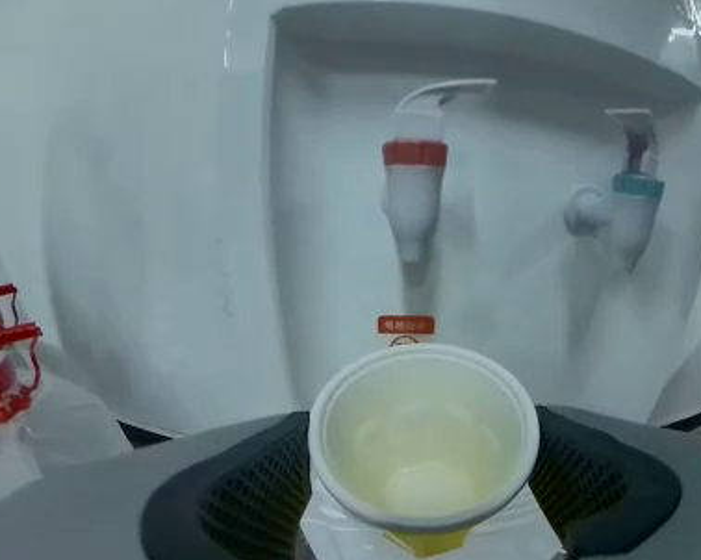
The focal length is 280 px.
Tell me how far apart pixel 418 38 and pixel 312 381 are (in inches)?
7.30

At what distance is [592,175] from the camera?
10.9 centimetres

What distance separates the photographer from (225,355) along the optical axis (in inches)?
7.81

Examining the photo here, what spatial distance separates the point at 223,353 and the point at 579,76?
27.6 cm

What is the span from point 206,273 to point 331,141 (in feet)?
0.382

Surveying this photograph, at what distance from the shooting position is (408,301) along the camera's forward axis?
0.150 meters

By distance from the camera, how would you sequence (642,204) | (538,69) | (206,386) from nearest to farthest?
(642,204), (538,69), (206,386)

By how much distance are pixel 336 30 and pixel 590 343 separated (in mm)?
229

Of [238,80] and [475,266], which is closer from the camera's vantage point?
[238,80]

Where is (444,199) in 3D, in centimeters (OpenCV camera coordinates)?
(4.6, -4.1, 13.1)

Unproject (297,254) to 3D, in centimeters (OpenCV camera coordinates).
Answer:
(-2.6, -1.2, 13.9)

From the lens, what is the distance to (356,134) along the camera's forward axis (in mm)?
117

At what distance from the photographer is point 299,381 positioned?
0.163 m

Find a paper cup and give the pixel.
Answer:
[425, 444]

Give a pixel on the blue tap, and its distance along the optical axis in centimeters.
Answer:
[631, 199], 7.8 centimeters

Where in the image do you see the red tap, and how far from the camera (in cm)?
(412, 191), 9.1 cm

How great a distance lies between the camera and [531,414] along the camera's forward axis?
6.1 cm

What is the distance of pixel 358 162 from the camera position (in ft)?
0.405

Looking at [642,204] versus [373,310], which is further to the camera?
[373,310]

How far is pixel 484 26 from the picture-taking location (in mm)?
84
